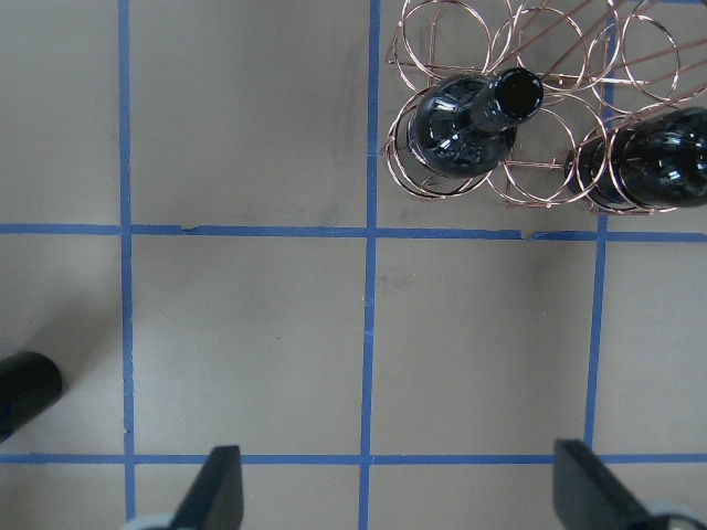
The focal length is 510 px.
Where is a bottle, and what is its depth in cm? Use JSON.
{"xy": [462, 126], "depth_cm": 32.9}
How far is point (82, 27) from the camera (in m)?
0.489
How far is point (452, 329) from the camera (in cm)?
53.1
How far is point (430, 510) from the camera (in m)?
0.550
